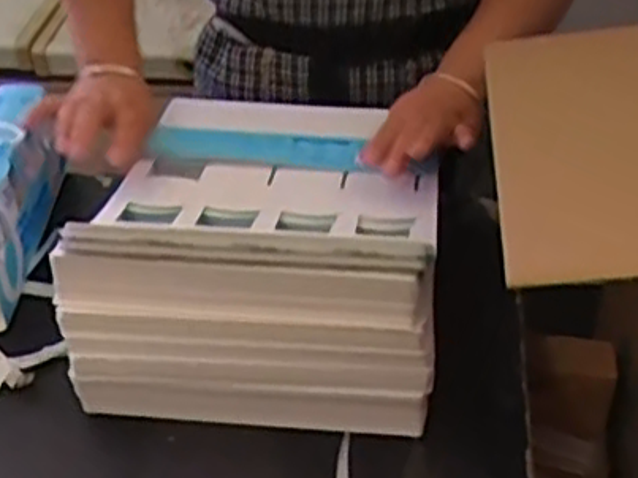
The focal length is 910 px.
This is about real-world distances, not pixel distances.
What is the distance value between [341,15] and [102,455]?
45.2 centimetres

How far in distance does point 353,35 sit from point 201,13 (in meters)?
0.392

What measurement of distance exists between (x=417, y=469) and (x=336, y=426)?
0.069m

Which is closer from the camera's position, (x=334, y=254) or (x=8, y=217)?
(x=334, y=254)

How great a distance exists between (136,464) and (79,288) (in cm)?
13.4

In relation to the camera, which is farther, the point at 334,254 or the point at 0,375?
the point at 0,375

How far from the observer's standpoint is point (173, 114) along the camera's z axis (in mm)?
903

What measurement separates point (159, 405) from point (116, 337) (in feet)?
0.214

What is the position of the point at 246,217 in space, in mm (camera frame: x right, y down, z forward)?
(-59, -17, 742)

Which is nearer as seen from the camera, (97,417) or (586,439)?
(97,417)

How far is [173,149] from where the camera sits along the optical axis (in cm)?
83.1

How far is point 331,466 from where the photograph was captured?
2.175 feet

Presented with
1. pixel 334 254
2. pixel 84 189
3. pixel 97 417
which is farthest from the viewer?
pixel 84 189

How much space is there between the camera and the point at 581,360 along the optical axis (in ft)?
2.612

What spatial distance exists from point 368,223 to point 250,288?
0.426ft

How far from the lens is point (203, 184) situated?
30.57 inches

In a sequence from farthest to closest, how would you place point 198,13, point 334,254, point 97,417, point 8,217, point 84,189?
point 198,13
point 84,189
point 8,217
point 97,417
point 334,254

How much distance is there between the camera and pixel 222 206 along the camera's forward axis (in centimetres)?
76.0

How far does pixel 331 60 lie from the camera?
0.889 meters

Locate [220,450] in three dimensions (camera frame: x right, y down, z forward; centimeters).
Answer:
(-7.3, 15.8, 68.2)

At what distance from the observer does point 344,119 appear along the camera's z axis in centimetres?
84.2

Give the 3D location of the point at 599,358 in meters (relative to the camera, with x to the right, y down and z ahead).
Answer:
(0.250, 0.107, 0.799)

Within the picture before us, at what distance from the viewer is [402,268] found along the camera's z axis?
0.627 m
